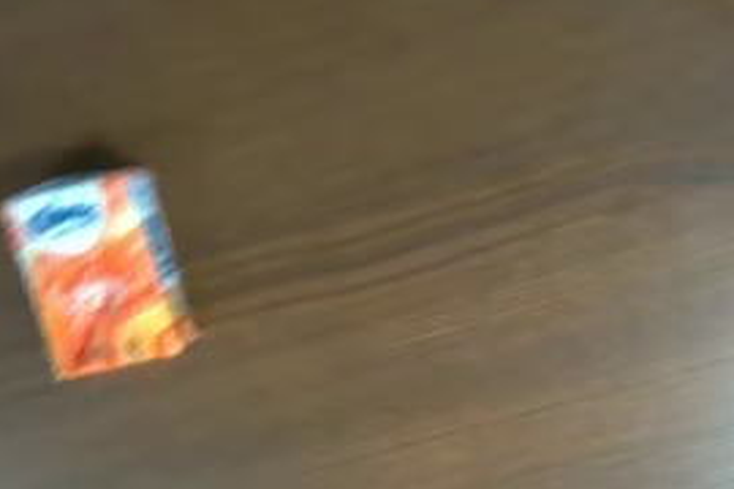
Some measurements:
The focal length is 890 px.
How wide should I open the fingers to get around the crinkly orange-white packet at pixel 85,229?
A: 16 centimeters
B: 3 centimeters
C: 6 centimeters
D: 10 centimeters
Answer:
C
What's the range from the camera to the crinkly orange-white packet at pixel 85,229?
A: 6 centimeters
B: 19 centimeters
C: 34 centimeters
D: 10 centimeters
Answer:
C
